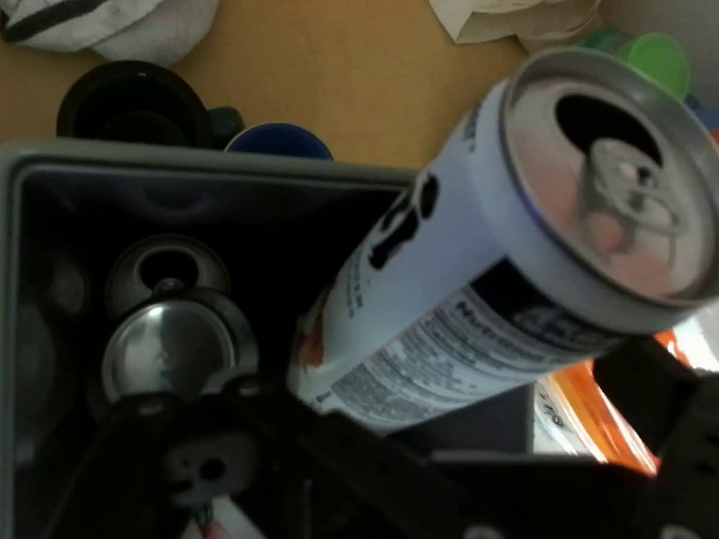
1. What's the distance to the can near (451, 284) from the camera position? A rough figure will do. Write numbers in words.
four inches
